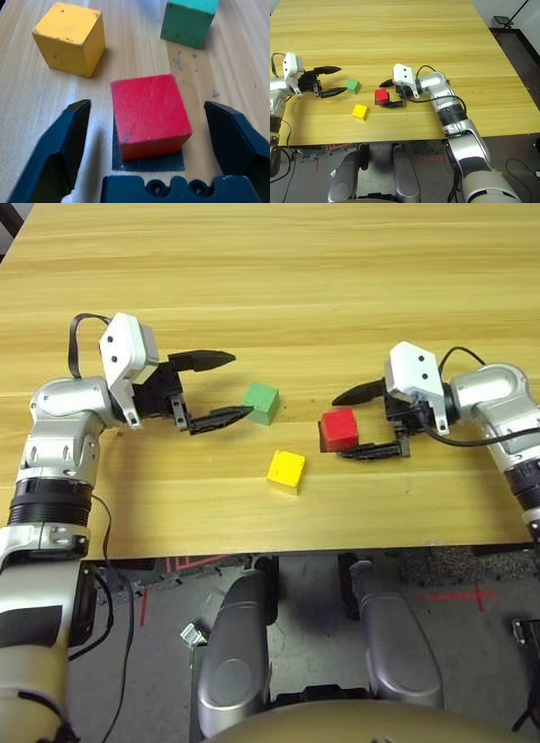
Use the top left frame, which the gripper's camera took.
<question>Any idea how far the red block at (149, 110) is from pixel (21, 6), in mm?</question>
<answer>198 millimeters.</answer>
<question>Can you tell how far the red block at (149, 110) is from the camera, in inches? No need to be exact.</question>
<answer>5 inches.</answer>
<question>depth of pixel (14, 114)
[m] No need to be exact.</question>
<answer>0.15 meters.</answer>
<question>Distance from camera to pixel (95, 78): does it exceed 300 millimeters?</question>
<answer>No.</answer>
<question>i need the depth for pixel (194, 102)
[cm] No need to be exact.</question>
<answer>16 centimeters.</answer>
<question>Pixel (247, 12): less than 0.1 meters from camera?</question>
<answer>No.</answer>
